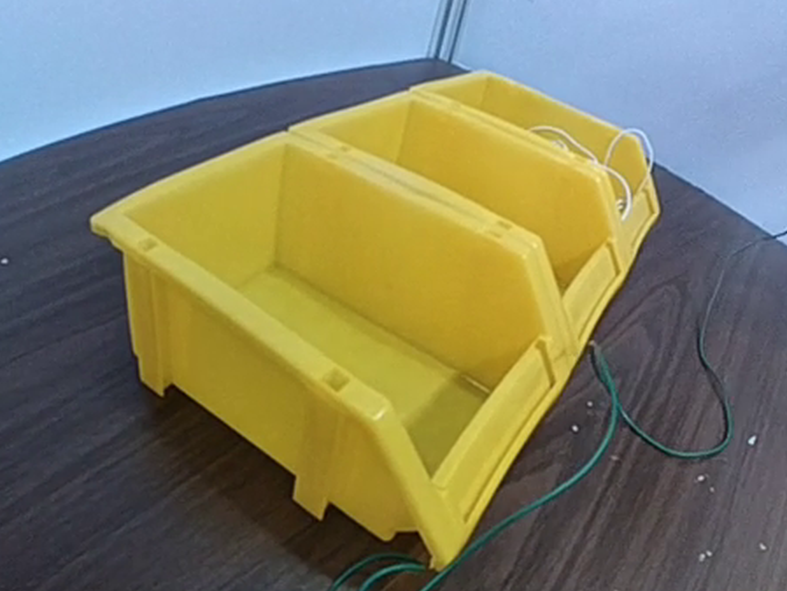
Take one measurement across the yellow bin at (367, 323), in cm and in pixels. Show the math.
True size: about 13.1 cm
Edge pixels: (244, 436), (402, 183)
Size in the image = sqrt((402 - 244)^2 + (436 - 183)^2) = 298 px
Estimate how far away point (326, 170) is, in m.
0.27
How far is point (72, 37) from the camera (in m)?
0.37
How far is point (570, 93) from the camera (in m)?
0.67
